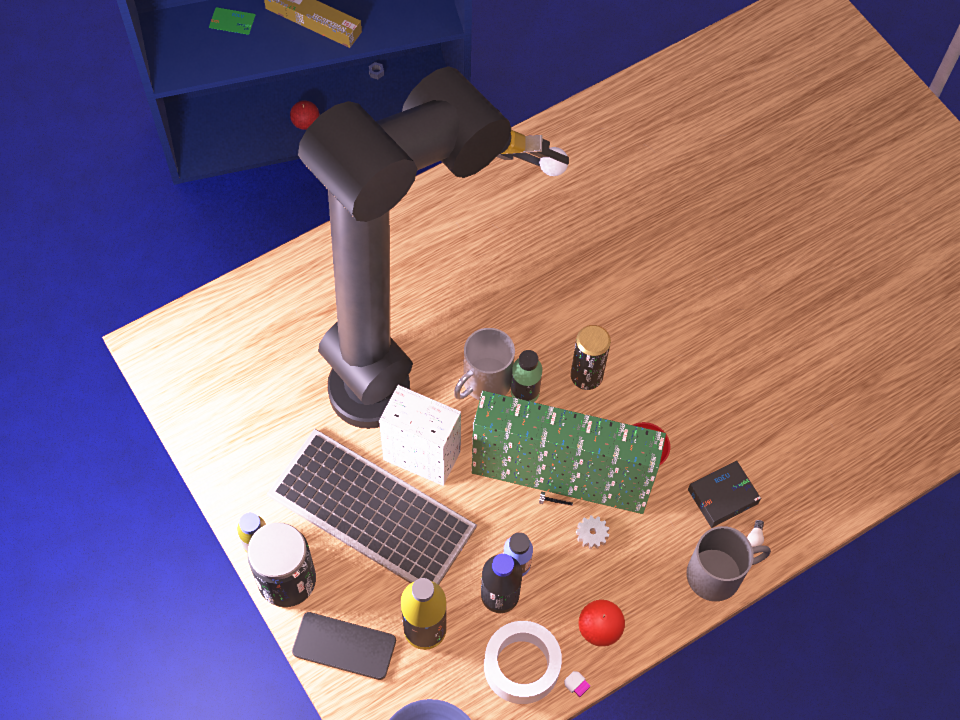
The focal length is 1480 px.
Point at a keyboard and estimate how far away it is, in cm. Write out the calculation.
Location: (372, 510)
Endpoints: (291, 461), (454, 560)
Span in pixels = sqrt((454 - 291)^2 + (560 - 461)^2) = 191 px
True span: about 29.9 cm
Depth = focal length * true span / span in pixels = 1480 * 29.9 / 191 = 231.7 cm
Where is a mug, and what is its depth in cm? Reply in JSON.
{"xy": [487, 358], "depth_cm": 239.9}
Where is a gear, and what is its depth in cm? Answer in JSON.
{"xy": [590, 537], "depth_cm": 225.9}
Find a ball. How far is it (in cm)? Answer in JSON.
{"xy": [553, 164], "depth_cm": 217.7}
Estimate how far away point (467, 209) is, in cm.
252.6
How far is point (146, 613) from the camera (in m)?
2.865
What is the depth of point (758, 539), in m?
2.250
